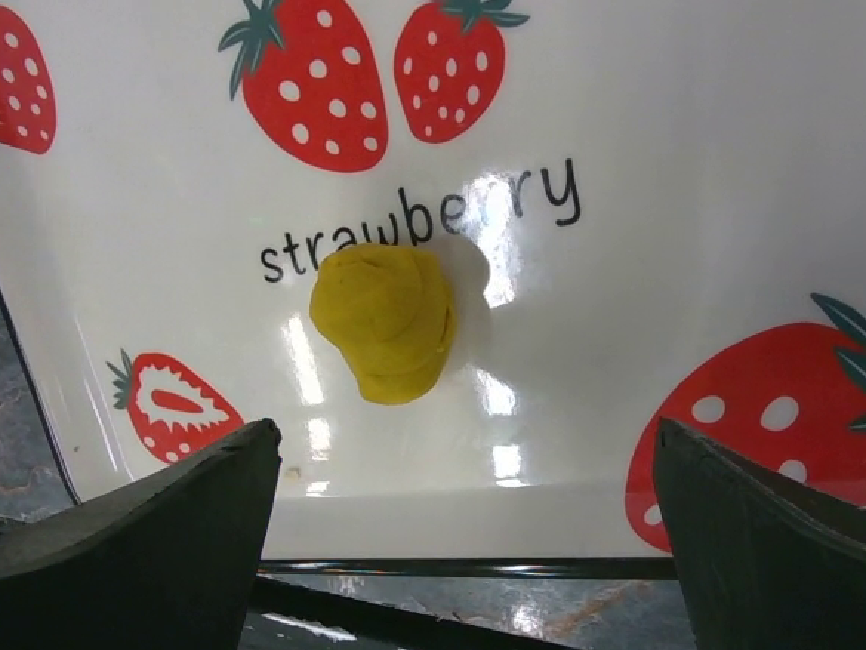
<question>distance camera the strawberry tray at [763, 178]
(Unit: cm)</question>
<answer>roughly 14.7 cm</answer>
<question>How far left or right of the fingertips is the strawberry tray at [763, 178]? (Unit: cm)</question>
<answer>6.9 cm right</answer>
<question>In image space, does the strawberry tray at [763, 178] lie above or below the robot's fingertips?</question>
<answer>above</answer>
